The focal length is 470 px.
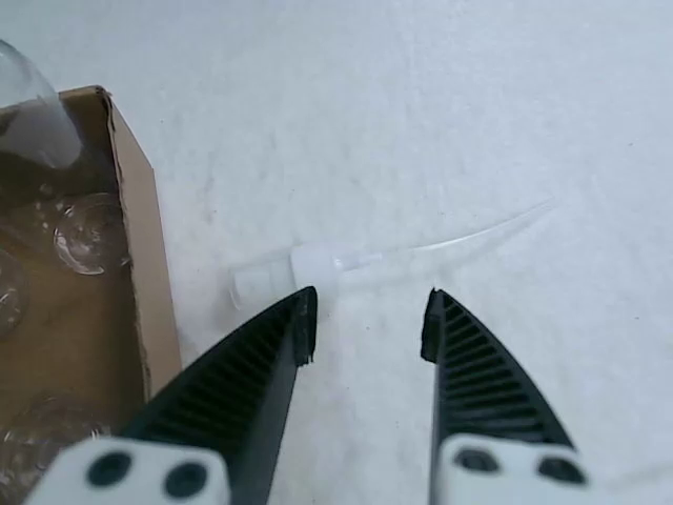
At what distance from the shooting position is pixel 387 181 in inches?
9.15

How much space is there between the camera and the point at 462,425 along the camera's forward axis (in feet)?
0.30

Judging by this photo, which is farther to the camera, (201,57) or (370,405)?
(201,57)

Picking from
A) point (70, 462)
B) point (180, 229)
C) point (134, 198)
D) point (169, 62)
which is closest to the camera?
point (70, 462)

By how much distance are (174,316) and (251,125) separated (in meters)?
0.11

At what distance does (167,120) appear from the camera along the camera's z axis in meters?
0.25

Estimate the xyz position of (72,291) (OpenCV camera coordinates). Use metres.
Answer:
(-0.116, 0.016, 0.202)

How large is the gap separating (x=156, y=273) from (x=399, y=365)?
10.3 cm

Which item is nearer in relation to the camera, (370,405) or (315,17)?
(370,405)

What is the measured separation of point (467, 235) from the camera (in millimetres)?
219

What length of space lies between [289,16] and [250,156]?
0.348ft

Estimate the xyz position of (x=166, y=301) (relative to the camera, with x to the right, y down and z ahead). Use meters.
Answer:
(-0.072, 0.019, 0.191)

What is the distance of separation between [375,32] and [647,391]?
231 mm

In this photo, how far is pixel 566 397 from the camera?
0.19m

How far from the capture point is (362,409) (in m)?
0.18

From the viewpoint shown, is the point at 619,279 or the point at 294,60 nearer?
the point at 619,279

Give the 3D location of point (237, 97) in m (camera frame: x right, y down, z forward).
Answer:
(-0.059, -0.084, 0.256)

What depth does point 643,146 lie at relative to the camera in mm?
244

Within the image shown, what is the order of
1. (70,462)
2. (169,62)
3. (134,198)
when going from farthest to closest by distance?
1. (169,62)
2. (134,198)
3. (70,462)

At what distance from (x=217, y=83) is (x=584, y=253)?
206mm

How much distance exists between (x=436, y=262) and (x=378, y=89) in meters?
0.11

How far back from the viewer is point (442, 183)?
23.2cm

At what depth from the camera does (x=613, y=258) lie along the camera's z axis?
0.704 feet
